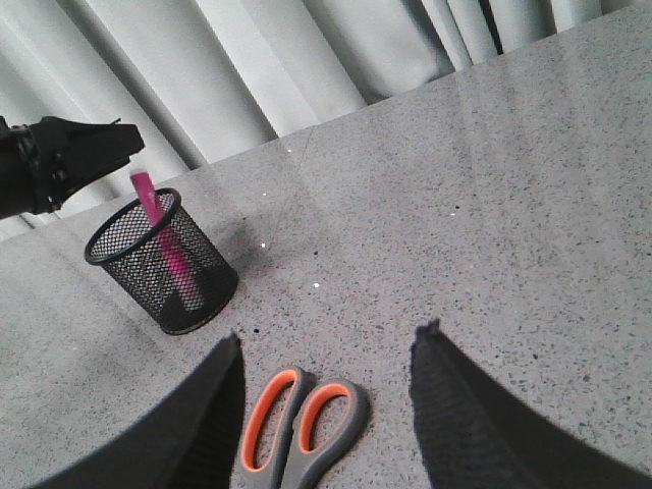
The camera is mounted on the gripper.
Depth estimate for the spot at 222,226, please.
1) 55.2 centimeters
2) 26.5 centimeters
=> 1) 55.2 centimeters
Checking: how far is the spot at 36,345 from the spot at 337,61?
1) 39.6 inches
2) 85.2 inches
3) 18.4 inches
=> 3) 18.4 inches
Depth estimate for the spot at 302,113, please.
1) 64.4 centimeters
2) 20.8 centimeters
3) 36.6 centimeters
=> 1) 64.4 centimeters
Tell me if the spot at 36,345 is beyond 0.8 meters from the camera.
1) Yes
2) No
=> 2) No
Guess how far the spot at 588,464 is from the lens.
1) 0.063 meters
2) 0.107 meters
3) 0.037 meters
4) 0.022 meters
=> 1) 0.063 meters
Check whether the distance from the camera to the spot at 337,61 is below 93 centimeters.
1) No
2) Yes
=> 2) Yes
